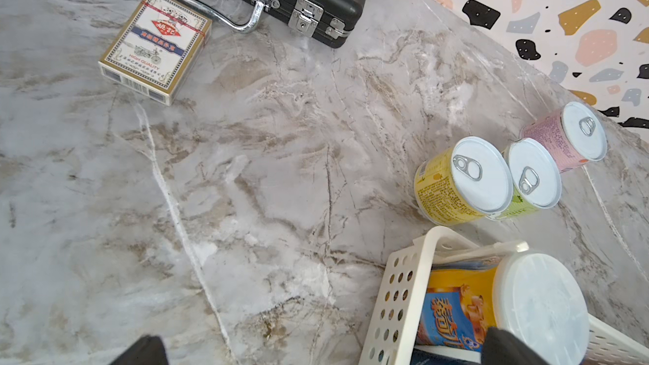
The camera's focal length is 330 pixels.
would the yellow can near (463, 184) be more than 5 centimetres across Yep.
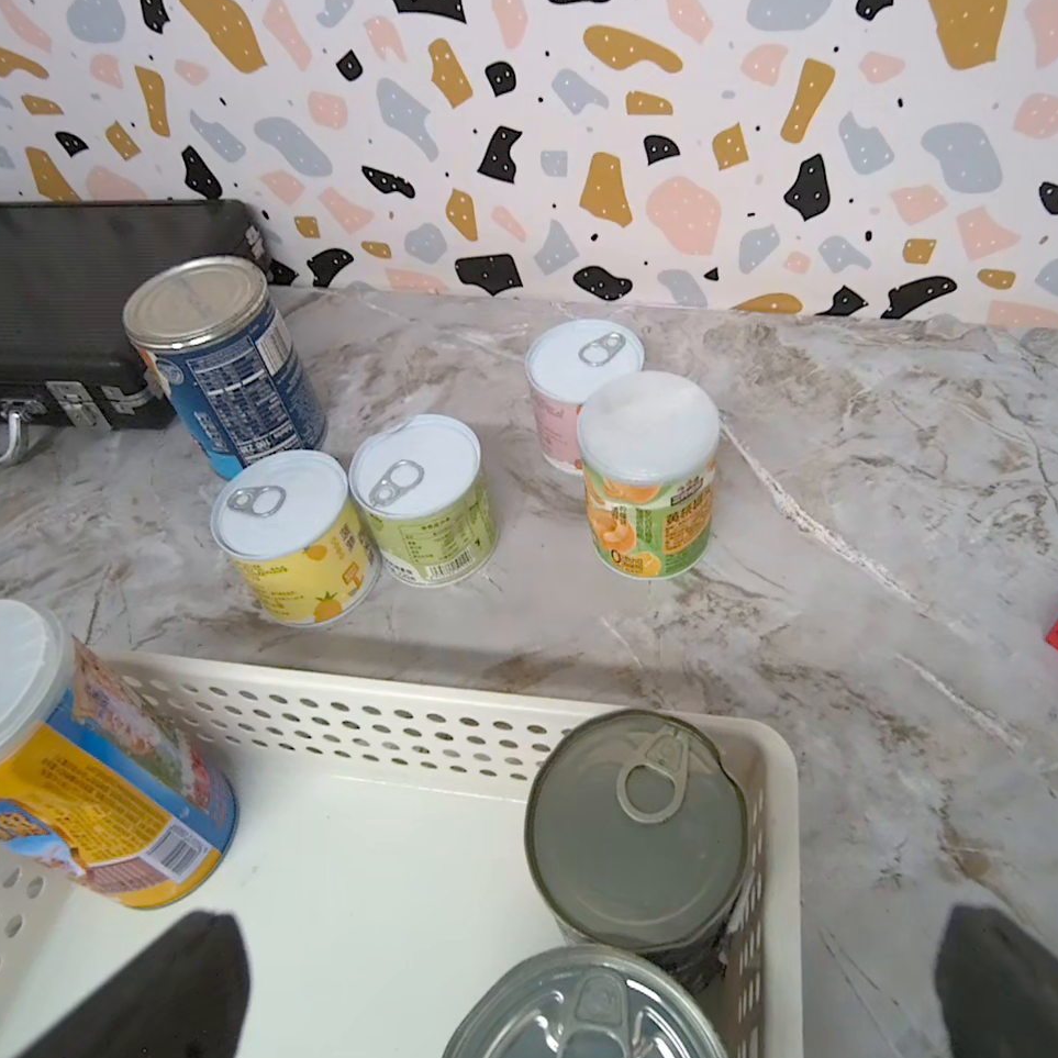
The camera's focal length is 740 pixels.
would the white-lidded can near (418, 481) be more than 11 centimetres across Nope.
